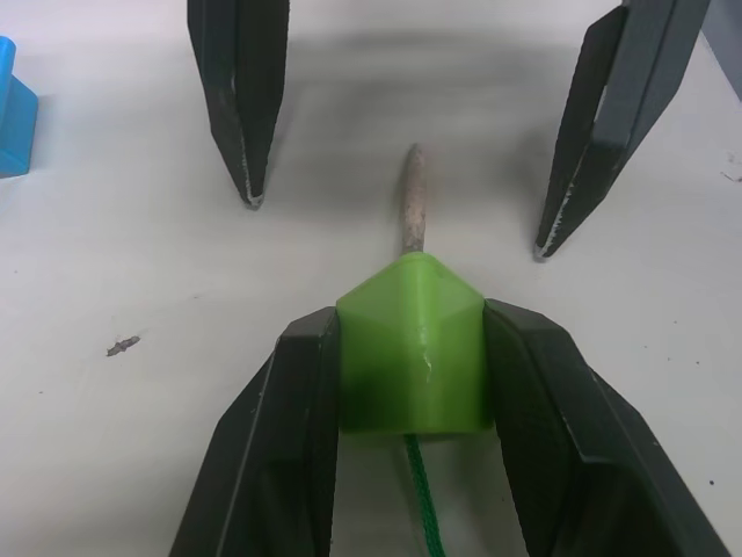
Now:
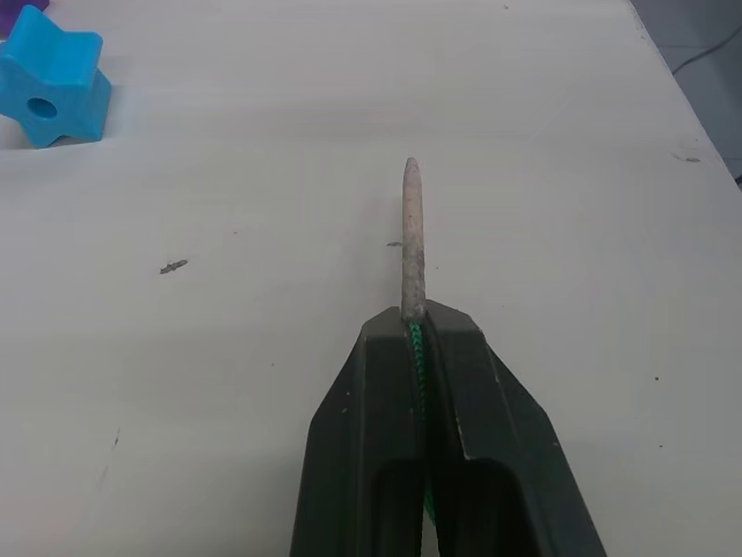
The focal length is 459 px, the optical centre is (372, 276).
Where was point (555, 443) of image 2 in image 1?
on the gripper
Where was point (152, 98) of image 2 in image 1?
[88, 111]
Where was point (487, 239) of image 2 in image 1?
[500, 299]
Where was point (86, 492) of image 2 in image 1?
out of view
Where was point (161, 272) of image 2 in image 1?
[108, 353]
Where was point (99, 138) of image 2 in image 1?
[24, 171]
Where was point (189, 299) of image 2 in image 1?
[143, 392]
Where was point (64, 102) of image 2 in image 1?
out of view
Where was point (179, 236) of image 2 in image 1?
[127, 304]
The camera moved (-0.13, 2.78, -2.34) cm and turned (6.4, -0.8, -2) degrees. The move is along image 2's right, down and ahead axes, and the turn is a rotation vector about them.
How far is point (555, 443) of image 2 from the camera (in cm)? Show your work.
Same point in image 1: it moves with the camera, so can't triangulate
Depth: about 6.2 cm
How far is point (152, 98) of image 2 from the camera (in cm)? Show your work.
Same point in image 1: (88, 111)
Lens distortion: small
With the camera's turn undone = (88, 111) rotated by (-6.4, 0.8, 2) degrees = (111, 159)
Shift in y = 159 - 98 = 61 px
Pixels from centre = 159 - 276 = -117 px
Depth = (focal length * move down - pixels from centre * move ahead) / shift = (459 * 2.78 - (-117) * (-2.34)) / 61 = (1276.02 - 273.78) / 61 = 1002.24 / 61 = 16.4 cm
